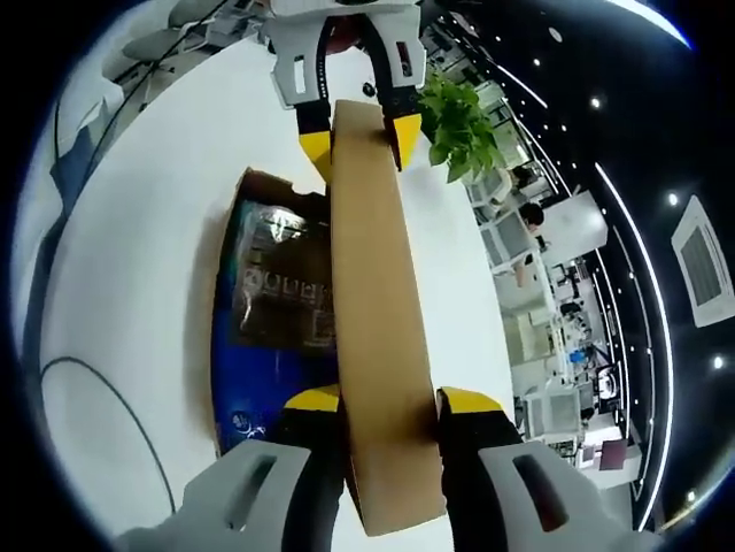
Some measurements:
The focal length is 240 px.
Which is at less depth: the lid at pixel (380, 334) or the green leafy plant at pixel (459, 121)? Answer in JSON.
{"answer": "lid"}

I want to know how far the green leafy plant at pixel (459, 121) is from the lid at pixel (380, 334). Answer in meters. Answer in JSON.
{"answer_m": 0.635}

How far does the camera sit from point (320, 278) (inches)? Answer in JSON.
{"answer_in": 10.7}

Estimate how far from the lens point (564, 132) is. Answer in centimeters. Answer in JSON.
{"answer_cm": 330.4}

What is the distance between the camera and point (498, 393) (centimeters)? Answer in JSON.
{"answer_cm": 66.8}

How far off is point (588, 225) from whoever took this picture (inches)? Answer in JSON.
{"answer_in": 152.3}

